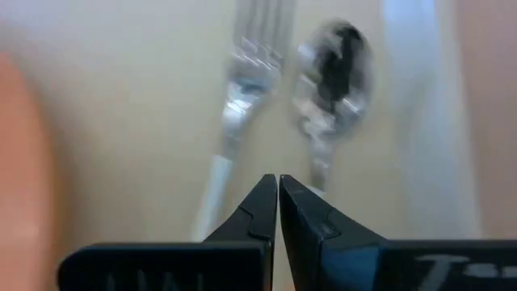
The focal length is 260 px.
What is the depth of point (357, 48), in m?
0.143
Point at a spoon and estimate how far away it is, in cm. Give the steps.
Location: (331, 65)
Edges: (291, 102), (365, 111)
Size in pixels = √((365 - 291)² + (111 - 102)²) = 75 px
Real size ≈ 4.1 cm
Distance from the camera = focal length × real size / size in pixels = 260 × 4.1 / 75 = 14.2 cm
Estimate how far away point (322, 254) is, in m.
0.059
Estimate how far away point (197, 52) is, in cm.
14.8
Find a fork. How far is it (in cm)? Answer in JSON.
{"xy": [243, 81], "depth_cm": 14.5}
